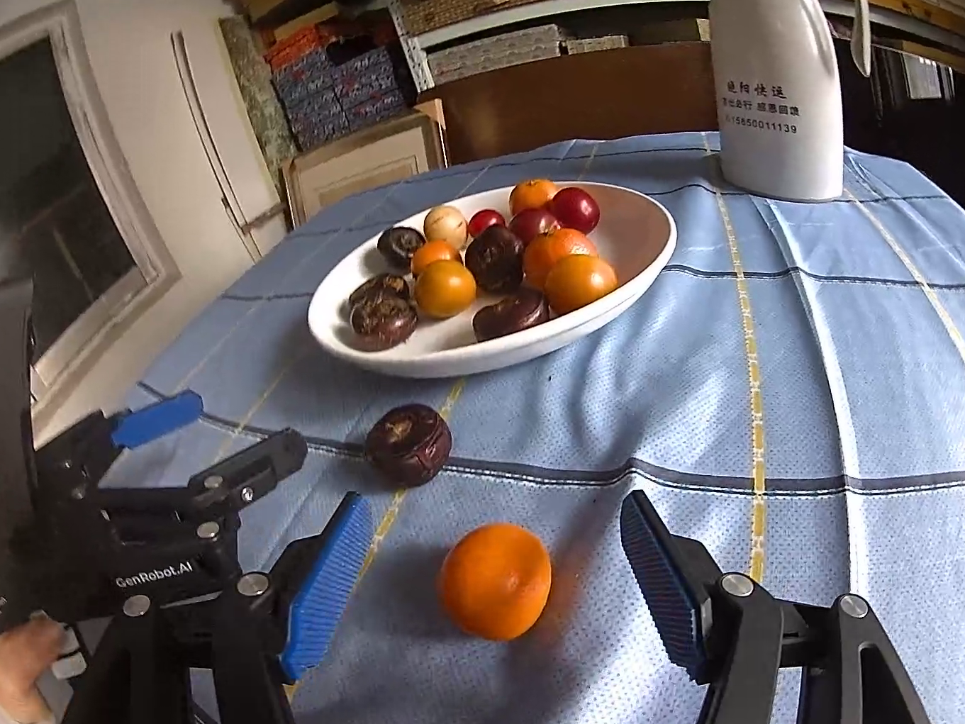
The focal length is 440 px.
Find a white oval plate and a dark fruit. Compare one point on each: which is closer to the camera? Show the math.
White oval plate: at (634, 236), depth ≈ 28.6 cm
Dark fruit: at (410, 441), depth ≈ 18.8 cm
Comparison: 18.8 < 28.6
Closer to the camera: dark fruit
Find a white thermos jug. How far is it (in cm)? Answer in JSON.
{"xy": [761, 73], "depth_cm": 25.9}
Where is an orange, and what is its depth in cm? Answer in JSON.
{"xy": [493, 585], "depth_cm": 12.1}
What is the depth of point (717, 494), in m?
0.15
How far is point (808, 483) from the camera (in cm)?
13.9
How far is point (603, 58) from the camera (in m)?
0.89
